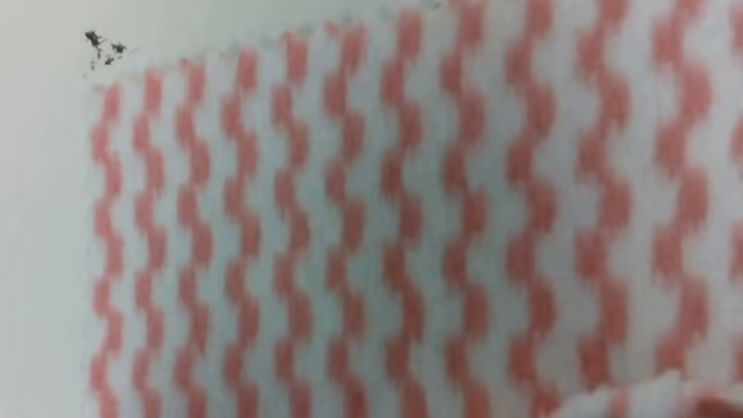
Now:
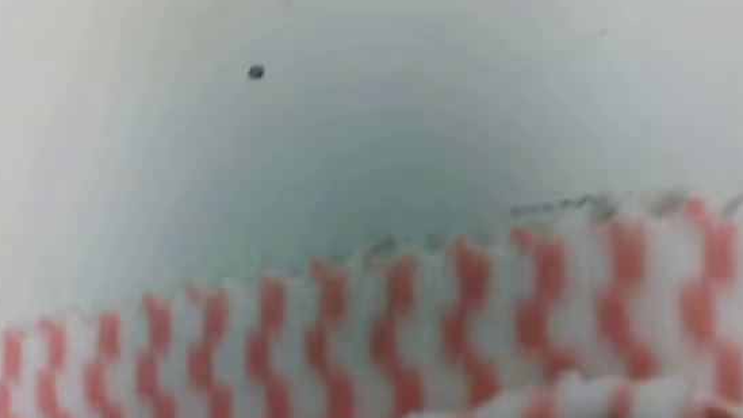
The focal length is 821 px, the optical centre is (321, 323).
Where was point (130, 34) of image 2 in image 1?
out of view
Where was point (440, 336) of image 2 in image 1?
[578, 37]
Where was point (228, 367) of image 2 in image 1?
[365, 82]
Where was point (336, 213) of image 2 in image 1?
out of view
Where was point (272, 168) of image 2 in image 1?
out of view
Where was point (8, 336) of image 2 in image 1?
[150, 75]
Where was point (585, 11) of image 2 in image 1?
out of view
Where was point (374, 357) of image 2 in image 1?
[510, 62]
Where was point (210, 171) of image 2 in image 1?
out of view
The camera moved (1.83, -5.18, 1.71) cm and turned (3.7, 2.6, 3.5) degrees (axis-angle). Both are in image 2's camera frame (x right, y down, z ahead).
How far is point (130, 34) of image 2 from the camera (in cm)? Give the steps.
Same point in image 1: out of view, so can't triangulate
Depth by eye ≈ 21.1 cm
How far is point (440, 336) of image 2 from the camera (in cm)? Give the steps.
Same point in image 1: (578, 37)
Lens distortion: small
Without the rotation = (578, 37) rotated by (-3.7, -2.6, -3.5) degrees = (517, 85)
Parallax in y = 85 - 336 = -251 px
Pixels from centre = 85 - 323 = -238 px
Depth = (focal length · move down - pixels from centre · move ahead) / parallax = (821 · (-5.18) - (-238) · 1.71) / (-251) = (-4252.78 - (-406.98)) / (-251) = -3845.8 / (-251) = 15.3 cm
